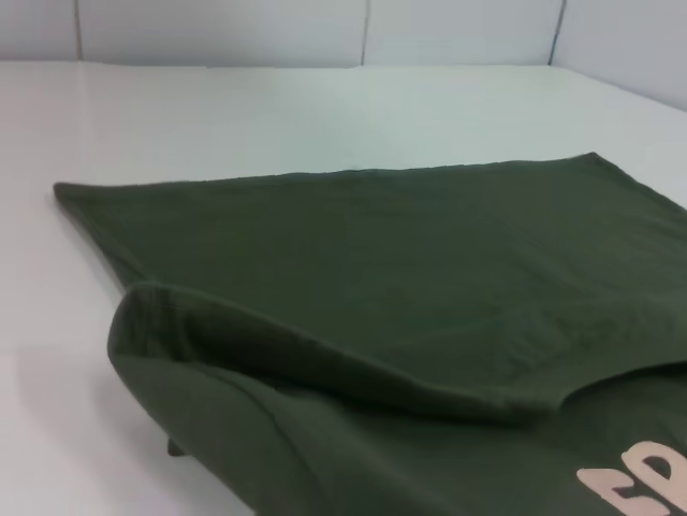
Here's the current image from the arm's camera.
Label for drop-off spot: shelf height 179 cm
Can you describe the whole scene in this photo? A dark green piece of fabric, possibly a garment, lies partly folded over on a smooth white surface. Pale printed shapes show on it in the lower right corner. Behind the surface is a pale wall with thin vertical seams.
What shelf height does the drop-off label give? The label gives a shelf height of 179 cm.
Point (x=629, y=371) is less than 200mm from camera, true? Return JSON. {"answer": false}
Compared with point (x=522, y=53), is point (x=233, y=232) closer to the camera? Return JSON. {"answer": true}
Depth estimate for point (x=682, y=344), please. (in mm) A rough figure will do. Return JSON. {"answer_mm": 390}
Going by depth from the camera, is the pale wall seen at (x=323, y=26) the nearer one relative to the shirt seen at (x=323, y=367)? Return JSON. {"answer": false}
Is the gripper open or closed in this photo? Can't tell; no gripper is clearly visible.
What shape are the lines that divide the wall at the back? Thin and roughly straight
